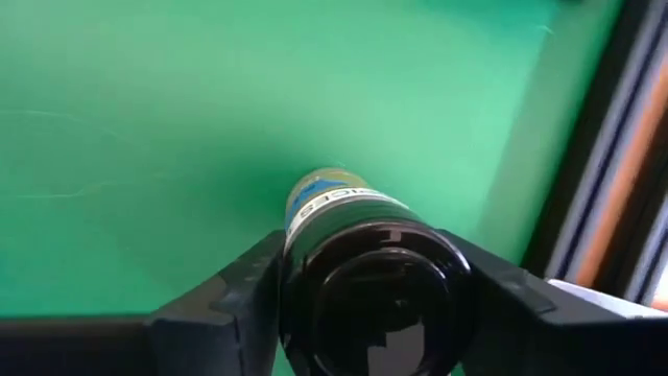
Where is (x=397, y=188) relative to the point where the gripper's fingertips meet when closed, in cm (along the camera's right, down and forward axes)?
(2.5, -1.8, 8.3)

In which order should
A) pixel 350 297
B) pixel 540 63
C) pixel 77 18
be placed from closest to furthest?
pixel 350 297 → pixel 77 18 → pixel 540 63

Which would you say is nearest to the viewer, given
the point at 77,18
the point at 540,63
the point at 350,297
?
the point at 350,297

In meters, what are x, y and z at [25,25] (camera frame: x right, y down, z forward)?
(-0.147, -0.076, 0.159)

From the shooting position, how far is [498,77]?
0.191 m

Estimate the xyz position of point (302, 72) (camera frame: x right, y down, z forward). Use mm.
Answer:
(-17, -60, 178)

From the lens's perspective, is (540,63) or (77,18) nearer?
(77,18)

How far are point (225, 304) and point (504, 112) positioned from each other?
0.621ft

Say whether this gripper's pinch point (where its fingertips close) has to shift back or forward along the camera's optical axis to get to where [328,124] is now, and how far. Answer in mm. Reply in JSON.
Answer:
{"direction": "forward", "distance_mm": 74}

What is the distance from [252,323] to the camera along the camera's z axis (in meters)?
0.066

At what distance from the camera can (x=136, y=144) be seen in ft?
0.565

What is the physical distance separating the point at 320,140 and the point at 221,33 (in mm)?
74

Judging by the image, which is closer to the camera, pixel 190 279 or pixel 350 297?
pixel 350 297

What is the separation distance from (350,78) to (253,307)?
14.4 centimetres

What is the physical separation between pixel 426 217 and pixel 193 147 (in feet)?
0.440

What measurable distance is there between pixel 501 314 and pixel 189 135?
0.161m

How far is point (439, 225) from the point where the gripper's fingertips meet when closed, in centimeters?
10.3

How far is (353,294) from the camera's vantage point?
7.0cm

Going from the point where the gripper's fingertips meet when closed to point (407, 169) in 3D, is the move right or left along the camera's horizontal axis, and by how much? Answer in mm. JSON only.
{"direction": "right", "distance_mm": 31}

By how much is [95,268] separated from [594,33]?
1.012ft

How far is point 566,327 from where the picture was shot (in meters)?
0.054

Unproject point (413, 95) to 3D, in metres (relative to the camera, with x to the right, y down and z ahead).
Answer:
(0.044, -0.051, 0.187)

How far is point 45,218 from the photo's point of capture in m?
0.171

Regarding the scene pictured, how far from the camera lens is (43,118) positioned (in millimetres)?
165

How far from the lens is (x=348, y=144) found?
0.186m

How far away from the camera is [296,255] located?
0.078m

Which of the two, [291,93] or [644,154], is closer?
[291,93]
